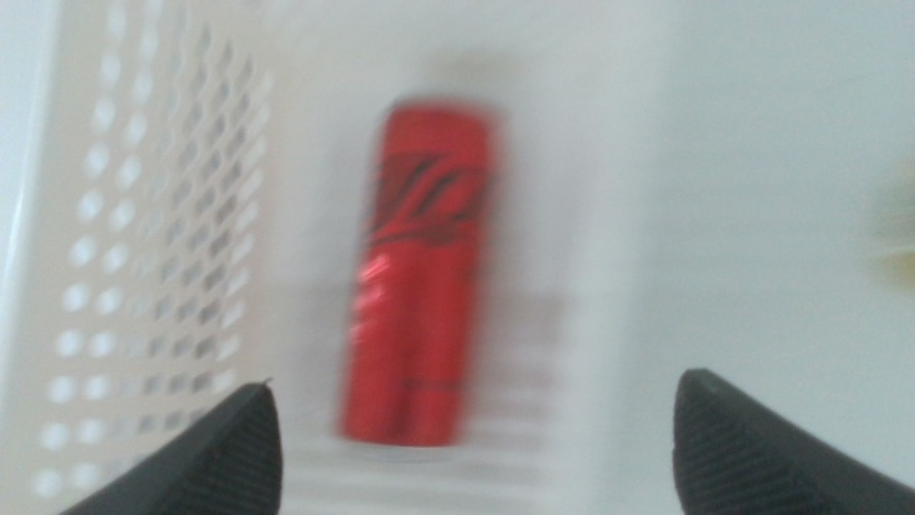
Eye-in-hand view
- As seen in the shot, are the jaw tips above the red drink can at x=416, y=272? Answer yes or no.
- No
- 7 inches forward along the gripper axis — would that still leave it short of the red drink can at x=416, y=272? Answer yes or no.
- No
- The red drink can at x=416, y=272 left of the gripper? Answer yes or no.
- Yes
